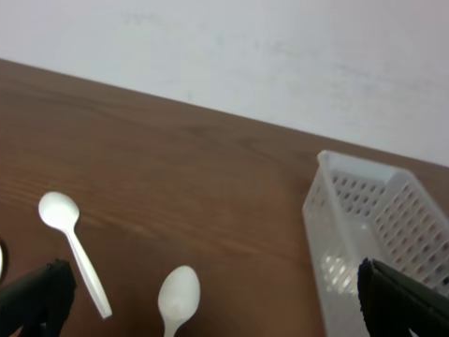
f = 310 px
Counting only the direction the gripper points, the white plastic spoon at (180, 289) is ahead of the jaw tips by 5.4 inches.
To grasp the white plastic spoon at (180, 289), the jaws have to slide left.
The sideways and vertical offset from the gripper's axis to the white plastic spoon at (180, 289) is 1.2 inches left and 6.2 inches down.
